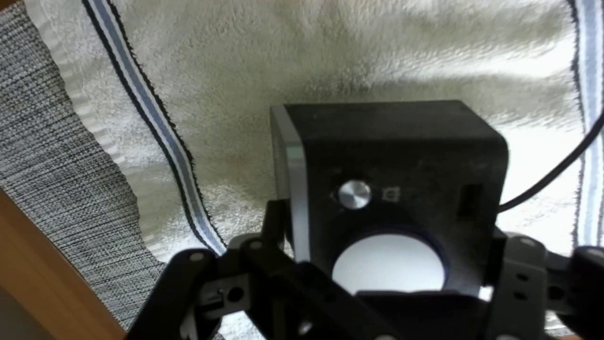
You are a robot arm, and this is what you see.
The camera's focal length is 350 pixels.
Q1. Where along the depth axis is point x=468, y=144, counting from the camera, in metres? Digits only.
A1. 0.106

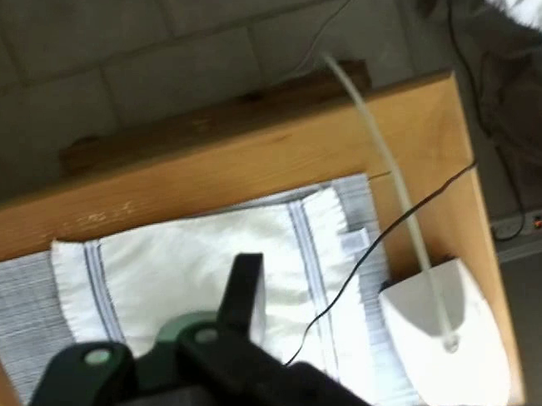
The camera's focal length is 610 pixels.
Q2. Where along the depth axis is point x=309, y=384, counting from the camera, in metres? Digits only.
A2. 0.094

